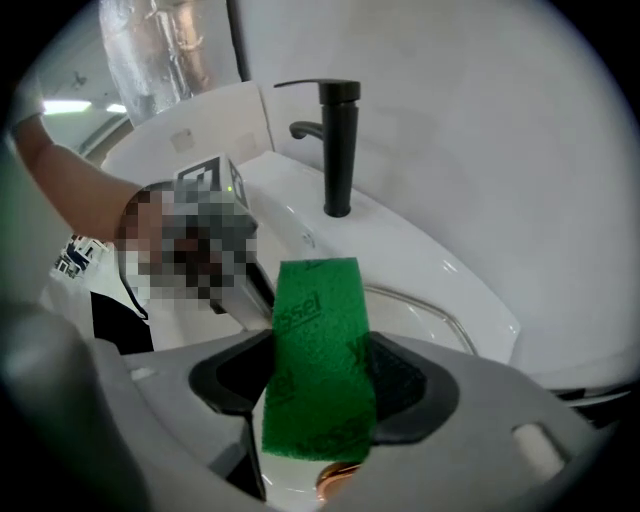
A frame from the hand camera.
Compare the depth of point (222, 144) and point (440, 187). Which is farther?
point (222, 144)
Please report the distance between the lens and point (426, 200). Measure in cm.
around 18.1cm
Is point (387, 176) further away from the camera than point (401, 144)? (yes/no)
yes
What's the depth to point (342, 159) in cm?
around 16.2cm
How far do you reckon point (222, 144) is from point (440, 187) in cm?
around 54.6cm
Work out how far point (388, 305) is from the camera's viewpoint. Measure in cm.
around 16.7cm
